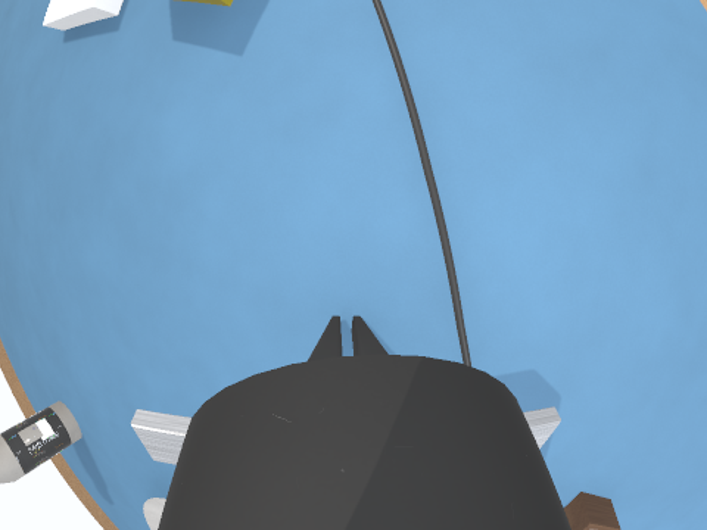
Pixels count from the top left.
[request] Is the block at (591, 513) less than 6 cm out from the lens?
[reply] No
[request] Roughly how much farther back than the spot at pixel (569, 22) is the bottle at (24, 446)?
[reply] 8.3 cm
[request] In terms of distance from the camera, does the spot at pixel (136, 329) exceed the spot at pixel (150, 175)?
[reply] Yes
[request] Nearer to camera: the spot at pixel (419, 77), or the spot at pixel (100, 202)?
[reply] The spot at pixel (419, 77)
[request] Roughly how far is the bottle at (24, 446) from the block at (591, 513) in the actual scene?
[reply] 40.7 cm
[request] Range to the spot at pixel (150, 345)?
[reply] 16.6 cm
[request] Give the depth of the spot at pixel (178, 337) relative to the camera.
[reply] 15.8 cm
